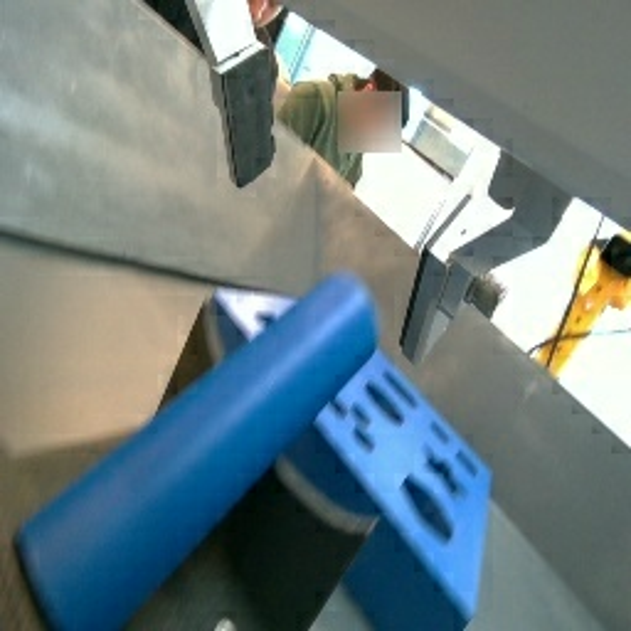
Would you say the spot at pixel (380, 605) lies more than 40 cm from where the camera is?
no

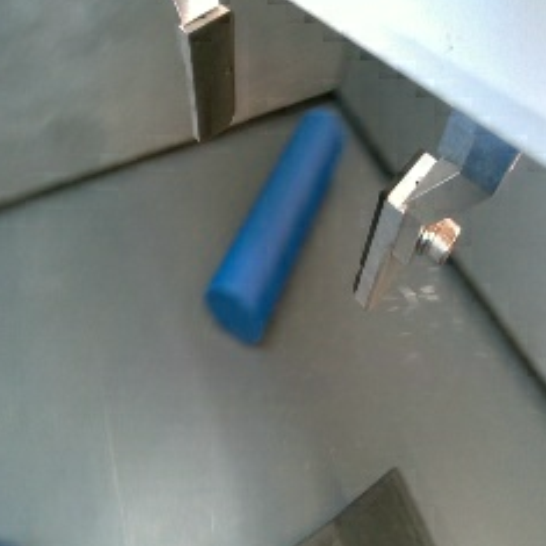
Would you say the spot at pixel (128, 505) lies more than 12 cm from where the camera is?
yes

